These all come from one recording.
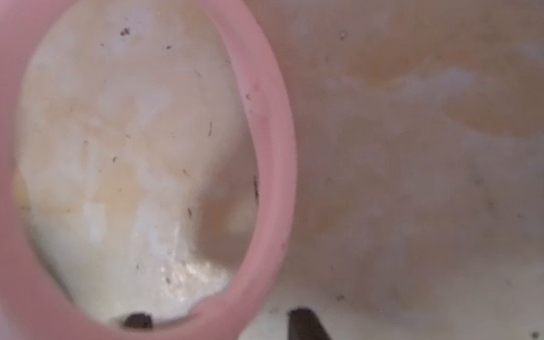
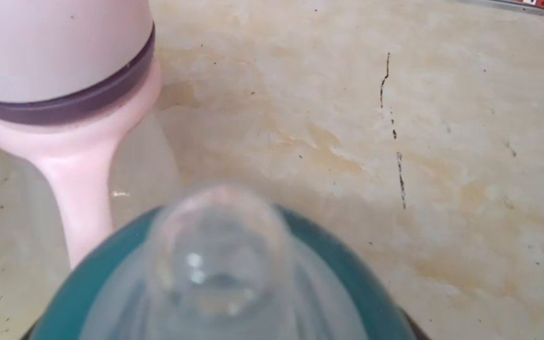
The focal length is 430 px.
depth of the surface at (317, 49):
37.1 cm
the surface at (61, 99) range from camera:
12.2 cm
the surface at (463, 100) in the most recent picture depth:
35.2 cm
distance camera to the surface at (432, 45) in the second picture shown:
38.6 cm
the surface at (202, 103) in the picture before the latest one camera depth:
10.4 cm
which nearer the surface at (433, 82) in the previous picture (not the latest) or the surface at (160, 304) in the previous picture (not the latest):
the surface at (433, 82) in the previous picture (not the latest)
